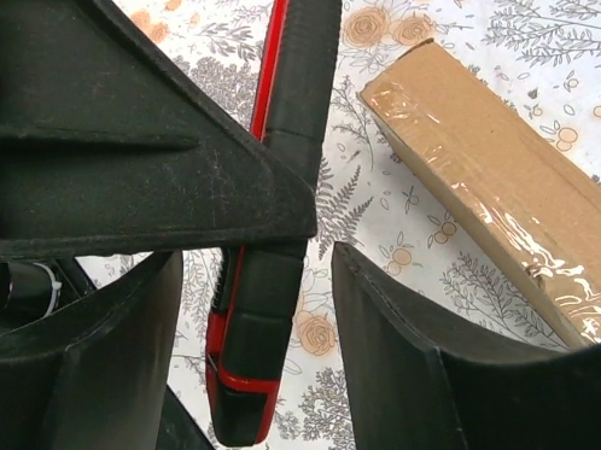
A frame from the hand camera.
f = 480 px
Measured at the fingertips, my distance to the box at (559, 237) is 15cm.
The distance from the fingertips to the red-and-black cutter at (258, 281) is 3cm.
